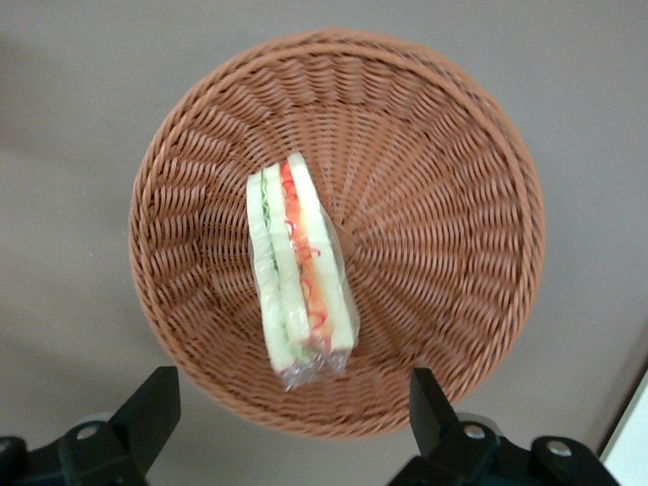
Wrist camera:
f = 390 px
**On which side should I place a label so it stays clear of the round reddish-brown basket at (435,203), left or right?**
left

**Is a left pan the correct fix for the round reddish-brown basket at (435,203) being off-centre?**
no

